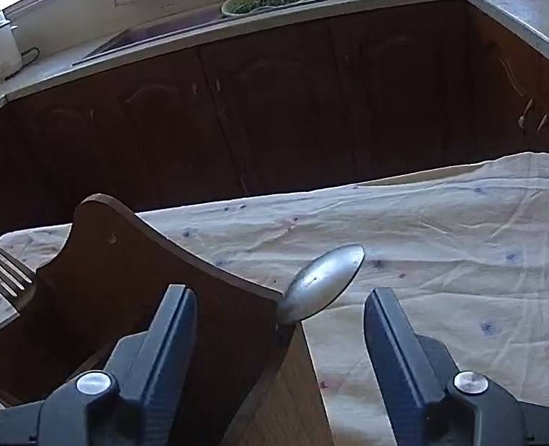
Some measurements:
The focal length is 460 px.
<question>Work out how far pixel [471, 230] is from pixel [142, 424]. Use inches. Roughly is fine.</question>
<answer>Somewhere around 14in.</answer>
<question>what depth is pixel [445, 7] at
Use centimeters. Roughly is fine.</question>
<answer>About 98cm from the camera.</answer>
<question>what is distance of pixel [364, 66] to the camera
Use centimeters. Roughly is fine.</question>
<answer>Approximately 111cm.</answer>
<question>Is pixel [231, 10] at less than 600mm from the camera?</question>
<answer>Nope.</answer>
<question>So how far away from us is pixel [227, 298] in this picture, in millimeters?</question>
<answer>163mm.</answer>
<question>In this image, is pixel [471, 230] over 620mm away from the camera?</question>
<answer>Nope.</answer>
